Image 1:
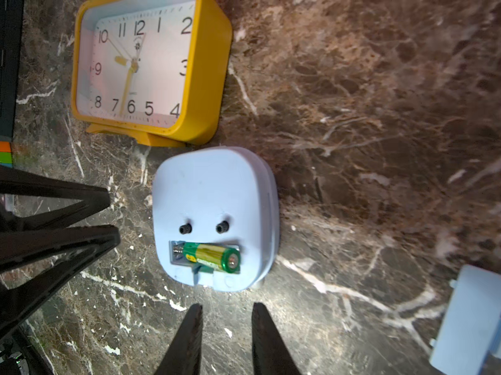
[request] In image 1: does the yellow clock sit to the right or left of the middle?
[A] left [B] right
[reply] A
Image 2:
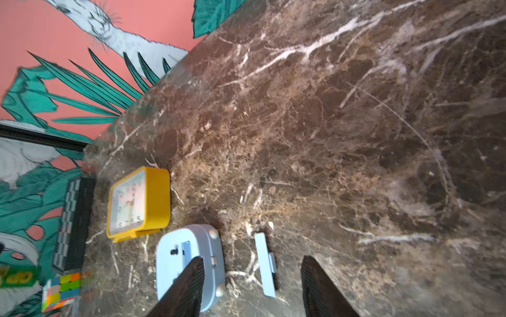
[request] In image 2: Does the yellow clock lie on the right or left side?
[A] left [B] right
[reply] A
